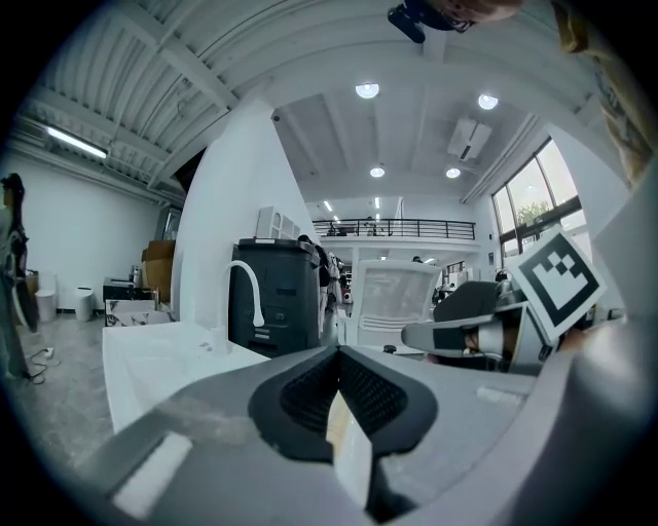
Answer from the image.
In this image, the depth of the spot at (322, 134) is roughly 4.28 m.
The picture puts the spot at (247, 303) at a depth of 0.93 m.
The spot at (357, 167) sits 5.69 m from the camera.
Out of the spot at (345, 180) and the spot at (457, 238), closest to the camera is the spot at (457, 238).
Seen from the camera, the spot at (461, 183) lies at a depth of 4.91 m.
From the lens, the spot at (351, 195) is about 5.81 m away.
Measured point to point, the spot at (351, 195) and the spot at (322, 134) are 2.50 m apart.
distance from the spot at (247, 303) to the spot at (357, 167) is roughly 6.60 m
